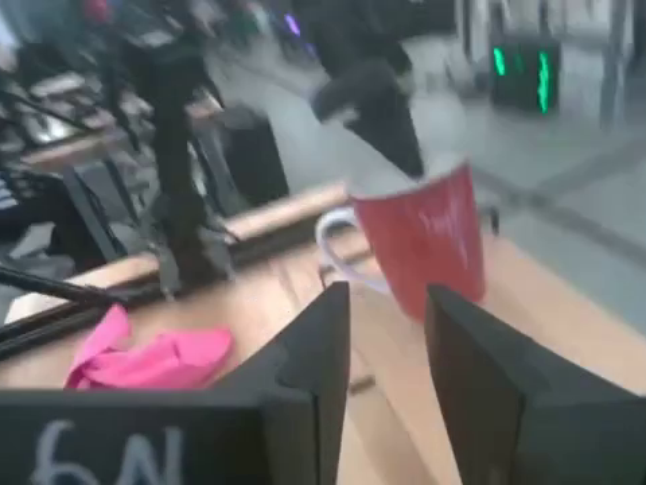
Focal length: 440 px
**Question:** how much do we shift the wrist sideways to center the fingers on the mug
Use a full sentence.
**Answer:** With respect to the gripper tips, the lateral displacement of the mug is 40 mm to the right.

**Question:** fingertips to the mug, forward component along the tool axis only? Use a full sentence.
**Answer:** Depth-wise, along the approach, the mug lies in front of the fingers by 207 mm.

